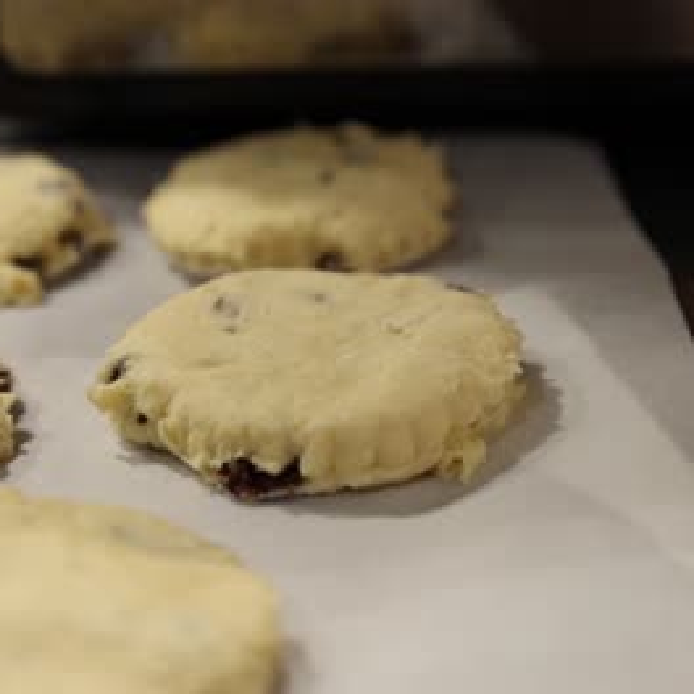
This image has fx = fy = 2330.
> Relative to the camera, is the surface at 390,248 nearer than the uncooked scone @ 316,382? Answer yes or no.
no
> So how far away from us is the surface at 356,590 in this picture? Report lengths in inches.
13.4 in
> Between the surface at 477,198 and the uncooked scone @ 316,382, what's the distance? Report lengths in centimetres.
10.8 cm
